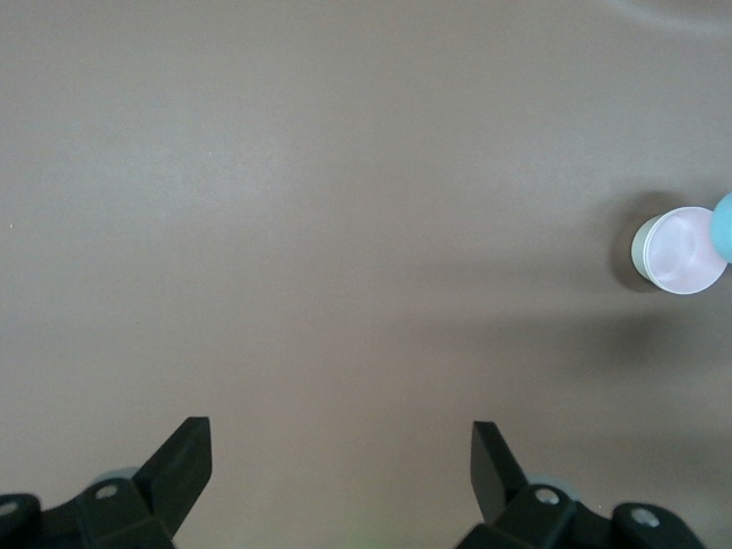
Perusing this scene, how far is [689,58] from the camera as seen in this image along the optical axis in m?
0.61

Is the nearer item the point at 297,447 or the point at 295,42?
the point at 295,42

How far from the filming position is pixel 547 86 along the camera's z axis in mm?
604

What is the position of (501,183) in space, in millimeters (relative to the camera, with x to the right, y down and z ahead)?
(184, -134, 618)

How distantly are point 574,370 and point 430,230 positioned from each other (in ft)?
0.99

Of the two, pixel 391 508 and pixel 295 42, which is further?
pixel 391 508

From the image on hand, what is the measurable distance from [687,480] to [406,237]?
1.923ft

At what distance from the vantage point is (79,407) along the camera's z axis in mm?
627

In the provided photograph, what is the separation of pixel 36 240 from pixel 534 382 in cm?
72.9

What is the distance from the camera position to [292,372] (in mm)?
636

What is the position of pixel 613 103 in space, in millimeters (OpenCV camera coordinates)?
(340, -245, 612)

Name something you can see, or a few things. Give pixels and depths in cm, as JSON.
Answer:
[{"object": "table", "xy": [342, 442], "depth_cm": 65.3}]

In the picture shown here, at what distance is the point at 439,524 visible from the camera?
0.68 metres

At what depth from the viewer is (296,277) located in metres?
0.62

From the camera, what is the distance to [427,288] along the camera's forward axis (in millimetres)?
631

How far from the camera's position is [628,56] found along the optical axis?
0.60 metres

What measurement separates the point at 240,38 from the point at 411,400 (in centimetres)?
55.0

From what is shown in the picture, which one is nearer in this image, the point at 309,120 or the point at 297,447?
the point at 309,120
